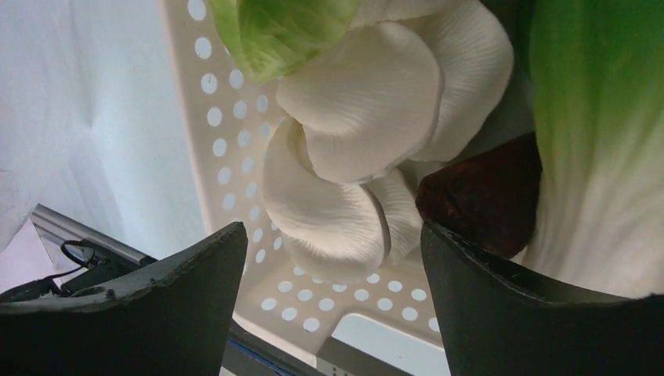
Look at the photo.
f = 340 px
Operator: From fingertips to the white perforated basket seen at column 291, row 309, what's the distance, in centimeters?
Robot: 6.9
